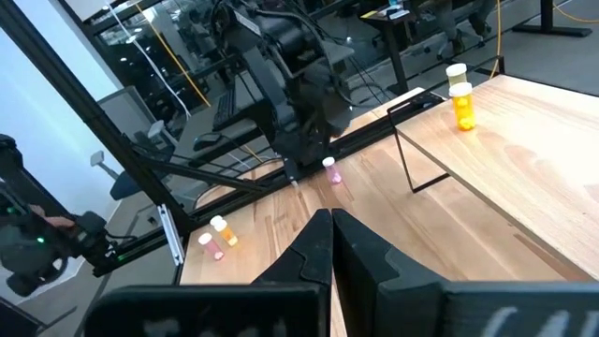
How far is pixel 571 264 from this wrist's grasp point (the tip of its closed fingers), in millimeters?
240

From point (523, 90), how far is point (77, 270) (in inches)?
140.24

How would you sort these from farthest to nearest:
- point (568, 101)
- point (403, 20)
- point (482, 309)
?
point (403, 20) → point (568, 101) → point (482, 309)

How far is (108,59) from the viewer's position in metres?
3.215

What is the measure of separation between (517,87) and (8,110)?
3.309 meters

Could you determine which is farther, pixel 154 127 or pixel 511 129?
pixel 154 127

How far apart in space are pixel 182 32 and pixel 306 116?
11.162 ft

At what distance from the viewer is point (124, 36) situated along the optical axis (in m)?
3.183

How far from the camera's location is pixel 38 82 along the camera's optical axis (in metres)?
2.610

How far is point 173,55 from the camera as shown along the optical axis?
11.025ft

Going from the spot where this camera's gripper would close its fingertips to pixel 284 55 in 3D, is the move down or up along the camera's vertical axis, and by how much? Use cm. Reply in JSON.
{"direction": "up", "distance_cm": 19.8}

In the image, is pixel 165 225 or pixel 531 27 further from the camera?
pixel 531 27

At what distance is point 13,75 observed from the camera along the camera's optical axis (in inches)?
96.79

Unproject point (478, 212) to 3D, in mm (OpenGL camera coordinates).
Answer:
(276, -71, -483)

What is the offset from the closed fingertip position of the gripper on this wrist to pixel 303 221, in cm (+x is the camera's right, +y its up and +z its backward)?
(-1.5, -9.4, -53.8)

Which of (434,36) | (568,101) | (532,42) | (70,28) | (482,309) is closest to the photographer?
(482,309)

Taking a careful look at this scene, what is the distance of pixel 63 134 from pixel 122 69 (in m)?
0.980

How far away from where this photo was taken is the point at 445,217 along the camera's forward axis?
503 millimetres

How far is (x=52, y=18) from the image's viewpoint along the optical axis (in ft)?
9.118

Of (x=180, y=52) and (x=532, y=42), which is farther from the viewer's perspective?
(x=180, y=52)

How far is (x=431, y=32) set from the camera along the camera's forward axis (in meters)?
3.430

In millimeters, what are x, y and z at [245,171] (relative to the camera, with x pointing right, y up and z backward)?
(-189, -10, -956)

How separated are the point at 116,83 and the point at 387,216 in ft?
11.757

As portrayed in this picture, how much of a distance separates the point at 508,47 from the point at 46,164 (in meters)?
4.206

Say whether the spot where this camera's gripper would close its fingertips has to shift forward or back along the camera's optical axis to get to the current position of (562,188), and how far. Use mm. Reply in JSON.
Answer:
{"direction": "forward", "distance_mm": 178}

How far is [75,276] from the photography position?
107.16 inches

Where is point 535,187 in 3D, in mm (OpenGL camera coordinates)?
(229, -19, -300)
